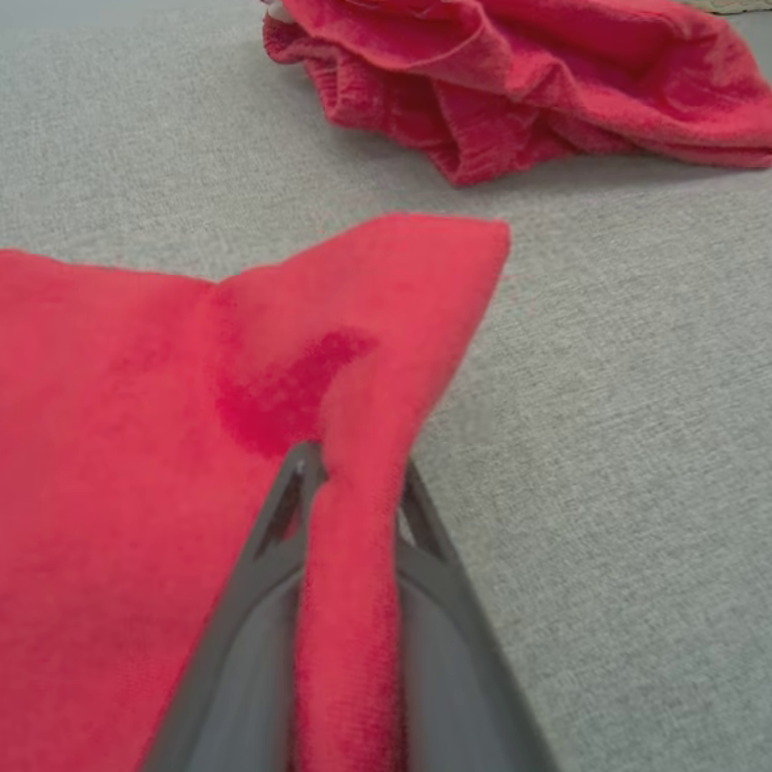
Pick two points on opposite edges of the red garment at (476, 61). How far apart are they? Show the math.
Actual size ≈ 16.8 cm
Endpoints: (279, 61), (754, 61)
Size in pixels = 754 - 279 = 475 px
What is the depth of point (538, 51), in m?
0.187
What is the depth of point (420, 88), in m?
0.208
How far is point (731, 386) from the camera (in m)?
0.162
